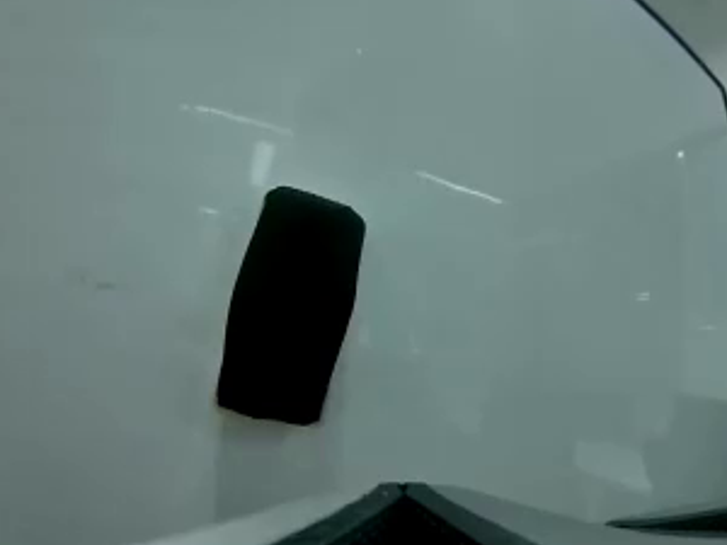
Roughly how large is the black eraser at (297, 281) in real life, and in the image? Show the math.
Actual size ≈ 11.5 cm
Endpoints: (257, 418), (322, 200)
Apparent size = sqrt((322 - 257)^2 + (418 - 200)^2) = 227 px
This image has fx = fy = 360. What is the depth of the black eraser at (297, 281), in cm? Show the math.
Distance from the camera = focal length * actual size / apparent size = 360 * 11.5 / 227 = 18.2 cm
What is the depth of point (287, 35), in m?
0.189
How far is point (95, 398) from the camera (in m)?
0.144
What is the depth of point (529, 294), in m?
0.249
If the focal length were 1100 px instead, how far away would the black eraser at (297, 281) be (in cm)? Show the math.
Distance from the camera = focal length * actual size / apparent size = 1100 * 11.5 / 227 = 55.7 cm
